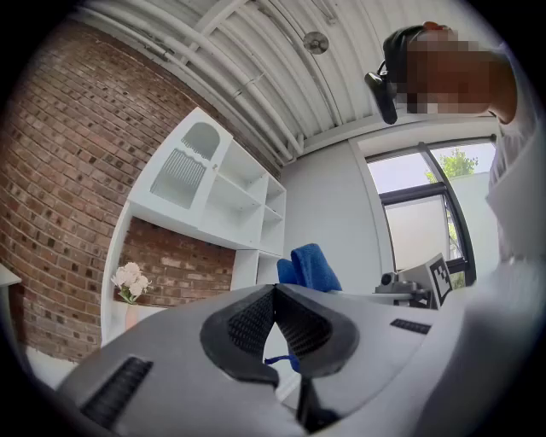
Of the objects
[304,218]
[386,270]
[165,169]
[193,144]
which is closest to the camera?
[165,169]

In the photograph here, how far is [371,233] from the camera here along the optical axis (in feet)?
3.106

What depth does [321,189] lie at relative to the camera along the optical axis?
4.621 ft

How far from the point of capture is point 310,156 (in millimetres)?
1693

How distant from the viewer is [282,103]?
128.1 cm

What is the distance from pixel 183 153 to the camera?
49.6 cm

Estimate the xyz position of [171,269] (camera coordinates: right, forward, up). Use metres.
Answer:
(-0.596, 0.617, -0.298)

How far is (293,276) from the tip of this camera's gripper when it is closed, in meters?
0.039

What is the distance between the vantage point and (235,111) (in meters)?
1.074

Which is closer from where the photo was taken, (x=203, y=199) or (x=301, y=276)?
(x=301, y=276)

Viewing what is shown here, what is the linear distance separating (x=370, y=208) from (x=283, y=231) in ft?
2.748

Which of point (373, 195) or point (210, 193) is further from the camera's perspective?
point (373, 195)

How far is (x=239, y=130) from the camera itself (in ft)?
4.251

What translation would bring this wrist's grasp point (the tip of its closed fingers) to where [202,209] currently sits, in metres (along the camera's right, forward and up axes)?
(-0.323, 0.432, 0.095)

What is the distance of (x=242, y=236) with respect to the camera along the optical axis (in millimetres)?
914

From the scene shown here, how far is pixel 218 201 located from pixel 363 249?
3.999 ft

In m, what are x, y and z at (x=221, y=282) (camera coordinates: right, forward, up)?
(-0.377, 0.864, -0.477)

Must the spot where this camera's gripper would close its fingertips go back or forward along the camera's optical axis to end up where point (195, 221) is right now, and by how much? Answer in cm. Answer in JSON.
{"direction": "forward", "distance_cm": 39.6}

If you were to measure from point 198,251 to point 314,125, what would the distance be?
201.4cm

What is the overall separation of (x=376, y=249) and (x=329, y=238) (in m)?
0.424

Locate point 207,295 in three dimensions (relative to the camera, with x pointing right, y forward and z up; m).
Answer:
(-0.443, 0.756, -0.530)

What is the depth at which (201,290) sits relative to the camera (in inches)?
28.88

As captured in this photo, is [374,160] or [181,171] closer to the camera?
[181,171]

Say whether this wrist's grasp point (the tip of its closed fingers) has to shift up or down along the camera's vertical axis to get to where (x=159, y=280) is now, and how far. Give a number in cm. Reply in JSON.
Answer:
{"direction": "down", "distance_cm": 29.5}

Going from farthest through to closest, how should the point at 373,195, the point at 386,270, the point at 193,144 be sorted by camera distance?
the point at 373,195, the point at 386,270, the point at 193,144

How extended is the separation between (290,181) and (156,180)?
1555mm

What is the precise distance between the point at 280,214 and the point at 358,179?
0.915m
